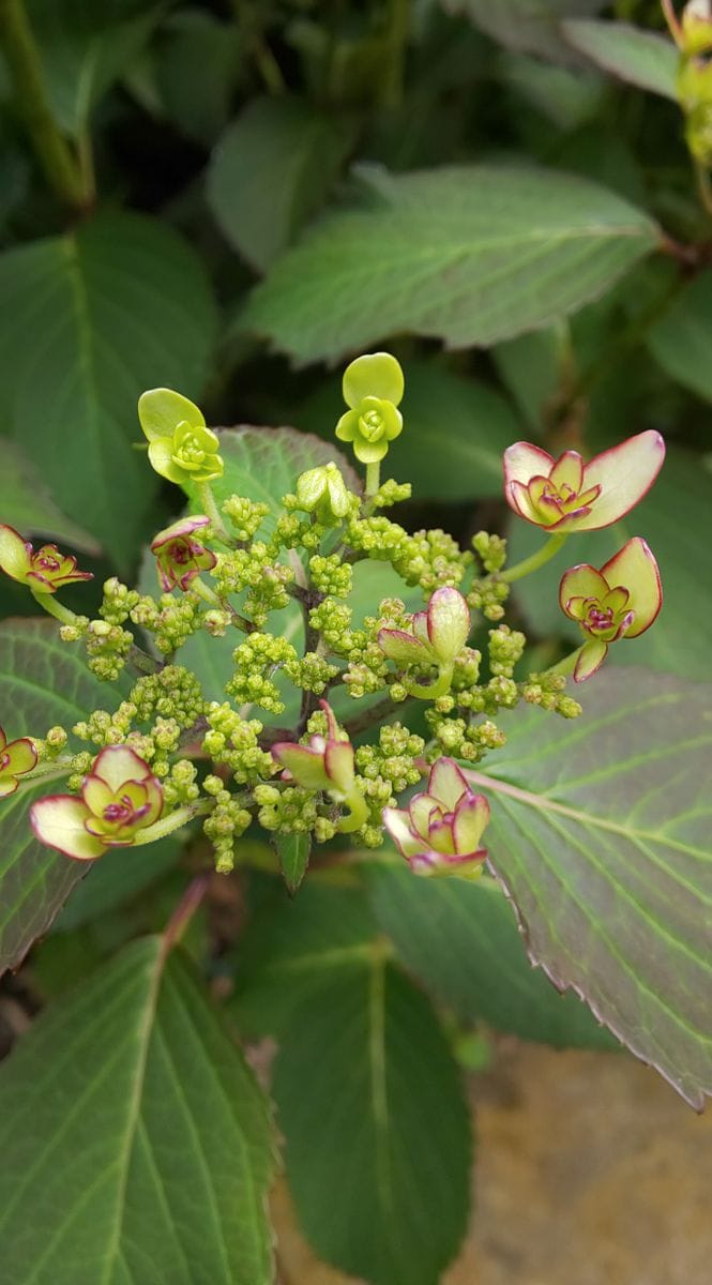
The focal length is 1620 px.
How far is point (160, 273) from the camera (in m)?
0.377
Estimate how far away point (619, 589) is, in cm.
22.2
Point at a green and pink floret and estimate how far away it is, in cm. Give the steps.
Pixel: (581, 483)
Edges: (505, 495), (660, 469)
Apparent size = sqrt((660 - 505)^2 + (495 - 469)^2) = 157 px
Physical size: about 2.2 cm
Distance from the camera = focal length * physical size / apparent size = 1620 * 2.2 / 157 = 22.7 cm
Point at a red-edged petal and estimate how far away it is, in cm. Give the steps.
Pixel: (636, 583)
Edges: (629, 540), (647, 629)
Apparent size = sqrt((647 - 629)^2 + (629 - 540)^2) = 91 px
Physical size: about 1.2 cm
Distance from the camera = focal length * physical size / apparent size = 1620 * 1.2 / 91 = 21.4 cm
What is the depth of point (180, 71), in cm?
43.0
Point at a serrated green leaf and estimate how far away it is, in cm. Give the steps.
Pixel: (448, 258)
Edges: (247, 304), (648, 220)
Apparent size = sqrt((648 - 247)^2 + (304 - 220)^2) = 410 px
Physical size: about 8.7 cm
Distance from the camera = focal length * physical size / apparent size = 1620 * 8.7 / 410 = 34.4 cm
